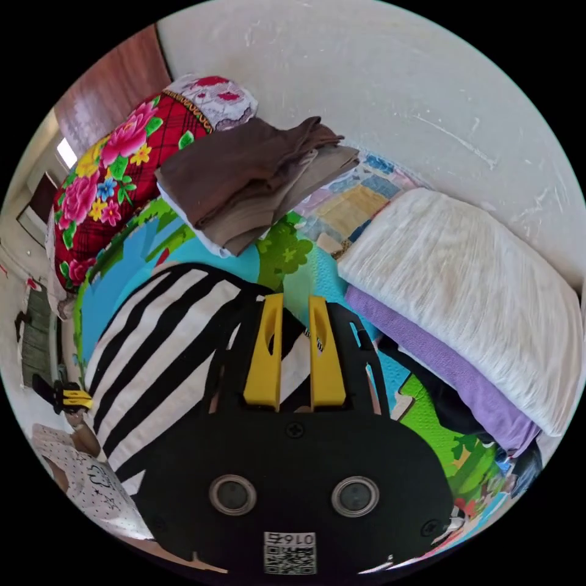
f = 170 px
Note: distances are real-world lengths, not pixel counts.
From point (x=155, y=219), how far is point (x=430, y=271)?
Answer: 0.596 m
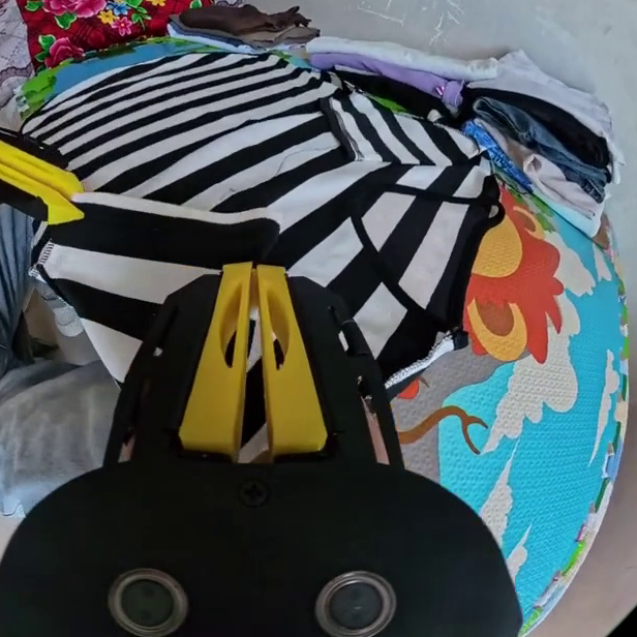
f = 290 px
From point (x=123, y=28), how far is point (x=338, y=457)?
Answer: 1.267 m
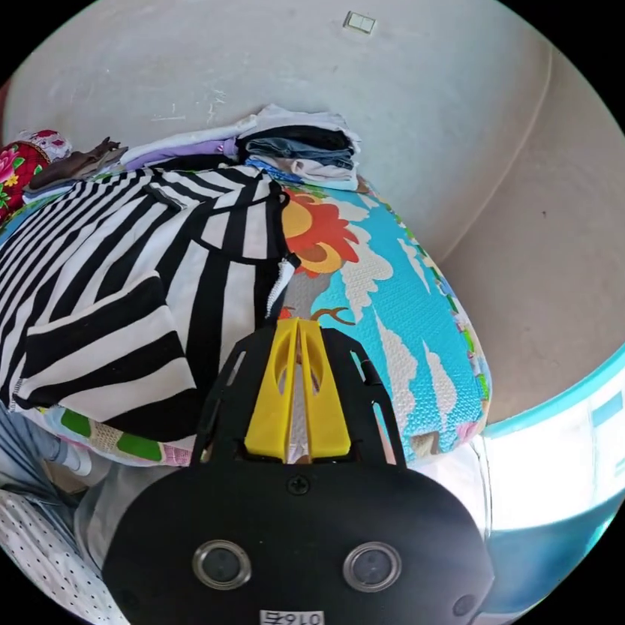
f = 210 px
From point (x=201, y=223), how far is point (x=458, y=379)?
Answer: 0.484 m
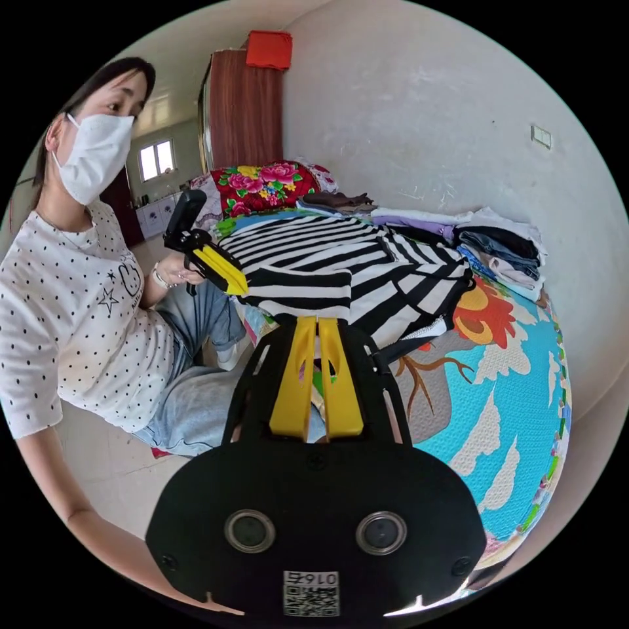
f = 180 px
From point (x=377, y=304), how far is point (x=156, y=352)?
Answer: 0.537 m
